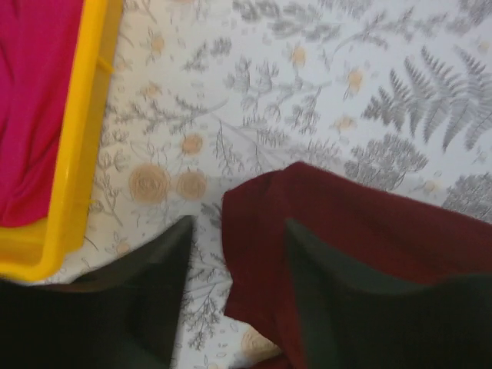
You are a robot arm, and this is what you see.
how far do I still have to push forward to be even with the maroon cloth near [416, 241]
=> About 0.049 m
So is the maroon cloth near [416, 241] left of the fingers, or right of them?
=> Right
